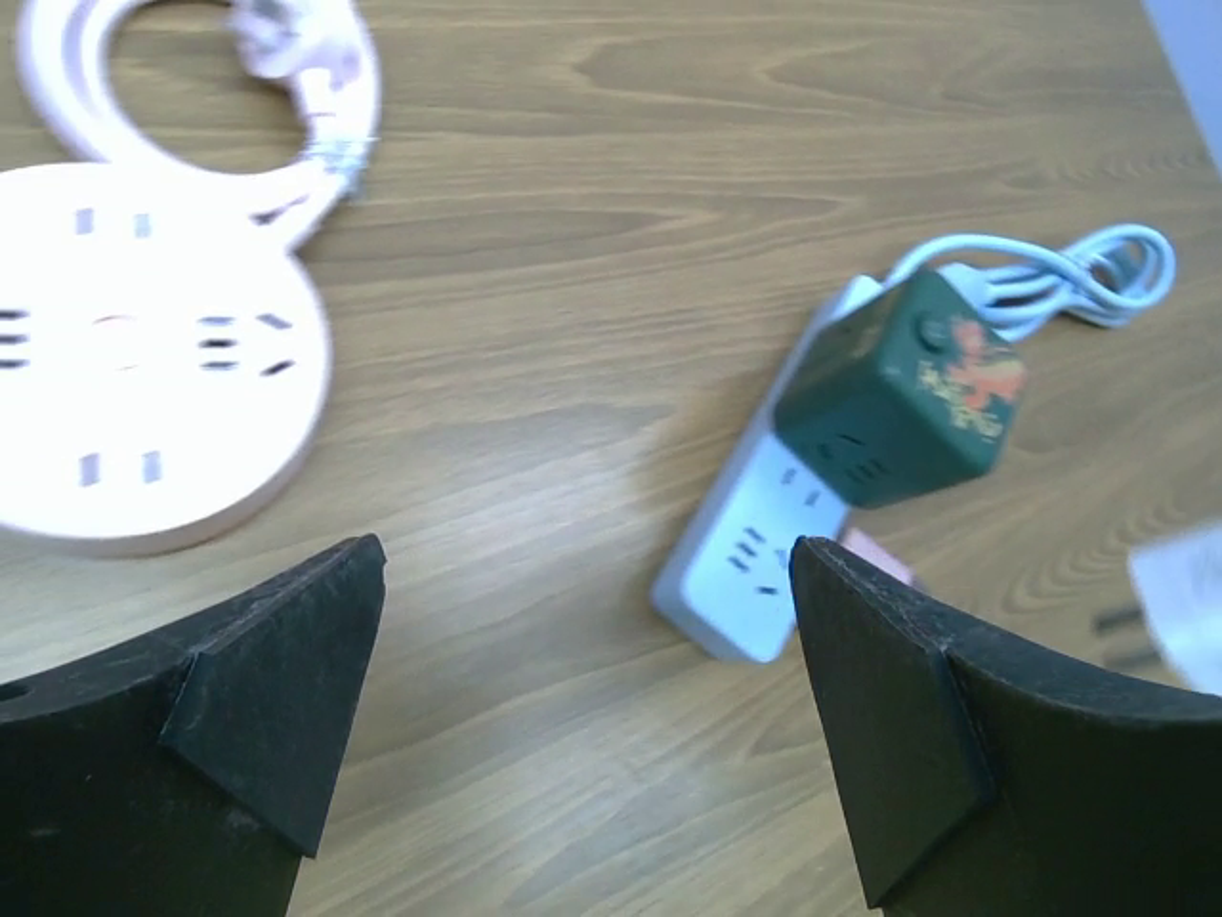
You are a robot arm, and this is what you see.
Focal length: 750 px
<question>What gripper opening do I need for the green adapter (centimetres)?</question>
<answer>About 7.5 cm.</answer>
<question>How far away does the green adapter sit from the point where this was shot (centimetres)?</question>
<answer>It's roughly 22.9 cm from the lens.</answer>
